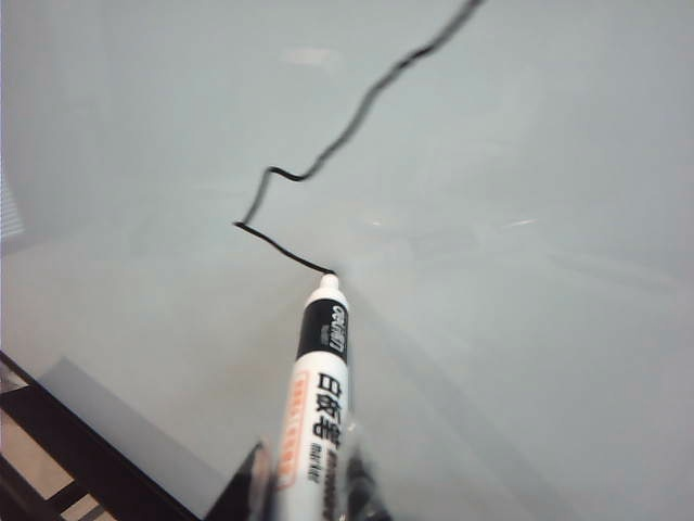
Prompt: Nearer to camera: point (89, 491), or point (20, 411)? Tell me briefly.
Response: Point (89, 491) is in front.

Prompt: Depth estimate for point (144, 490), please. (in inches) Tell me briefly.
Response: Maybe 15.9 inches.

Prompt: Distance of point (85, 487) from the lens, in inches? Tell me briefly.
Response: 16.1 inches, roughly.

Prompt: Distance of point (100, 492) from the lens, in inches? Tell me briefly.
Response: That's 15.9 inches.

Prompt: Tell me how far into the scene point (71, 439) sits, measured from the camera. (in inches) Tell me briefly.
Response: The camera is 17.7 inches from point (71, 439).

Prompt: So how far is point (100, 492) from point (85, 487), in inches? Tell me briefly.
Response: Somewhere around 0.6 inches.

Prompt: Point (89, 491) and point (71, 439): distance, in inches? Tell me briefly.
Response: Straight line: 2.6 inches.

